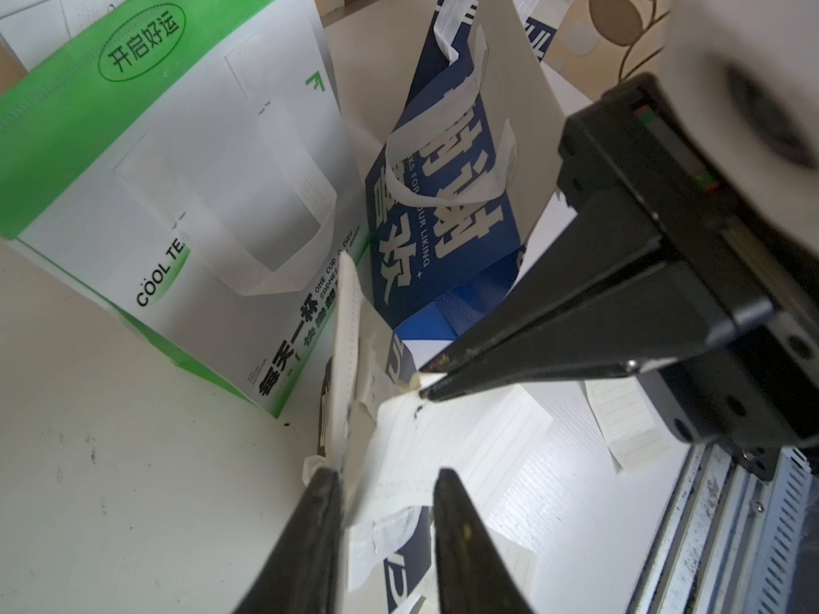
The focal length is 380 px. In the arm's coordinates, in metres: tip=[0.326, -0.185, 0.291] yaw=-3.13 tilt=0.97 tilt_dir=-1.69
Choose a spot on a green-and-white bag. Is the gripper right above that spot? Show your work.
Green-and-white bag: pixel (157, 166)
Going straight down, the gripper lands at: (328, 490)
Gap right in the image ≈ -0.104 m
Gap up in the image ≈ 0.131 m
Image right, in the arm's axes = (cos(yaw), sin(yaw)) = (cos(-3.13), sin(-3.13)) = (-1.000, -0.012)
Image up, in the arm's axes = (-sin(yaw), cos(yaw)) = (0.012, -1.000)
Move = gap right × image right + gap up × image up = -0.104 × (-1.000, -0.012) + 0.131 × (0.012, -1.000) = (0.106, -0.130) m
New position = tip + move = (0.326, -0.185) + (0.106, -0.130) = (0.432, -0.315) m
Distance to move = √(0.106² + (-0.130)²) = 0.168 m
Lined up (within 0.02 m)? 0.168 ≥ 0.02, so no
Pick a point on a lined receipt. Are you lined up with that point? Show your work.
Lined receipt: pixel (638, 443)
Going straight down, the gripper lands at: (328, 490)
Gap right in the image ≈ 0.329 m
Gap up in the image ≈ 0.041 m
Image right, in the arm's axes = (cos(yaw), sin(yaw)) = (cos(-3.13), sin(-3.13)) = (-1.000, -0.012)
Image up, in the arm's axes = (-sin(yaw), cos(yaw)) = (0.012, -1.000)
Move = gap right × image right + gap up × image up = 0.329 × (-1.000, -0.012) + 0.041 × (0.012, -1.000) = (-0.329, -0.045) m
New position = tip + move = (0.326, -0.185) + (-0.329, -0.045) = (-0.003, -0.230) m
Distance to move = √((-0.329)² + (-0.045)²) = 0.332 m
Lined up (within 0.02 m)? 0.332 ≥ 0.02, so no
